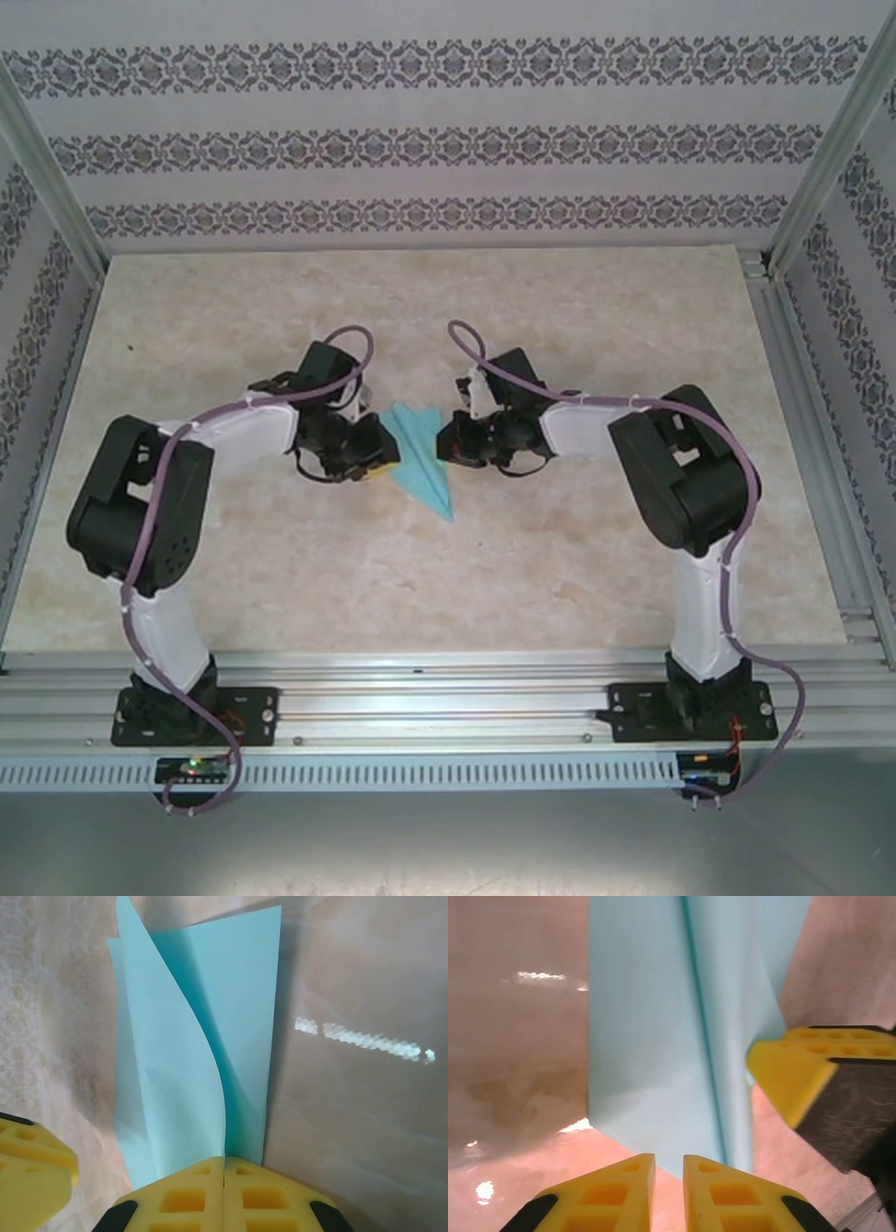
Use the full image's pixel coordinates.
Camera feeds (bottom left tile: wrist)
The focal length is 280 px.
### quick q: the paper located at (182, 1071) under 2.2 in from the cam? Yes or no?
No

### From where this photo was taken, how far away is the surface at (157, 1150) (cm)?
11.4 cm

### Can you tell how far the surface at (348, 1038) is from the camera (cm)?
6.4 cm

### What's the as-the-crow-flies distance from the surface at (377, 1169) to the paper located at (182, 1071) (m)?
0.064 m

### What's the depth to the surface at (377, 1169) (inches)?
2.5 in

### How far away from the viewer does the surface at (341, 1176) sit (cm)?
6.9 cm

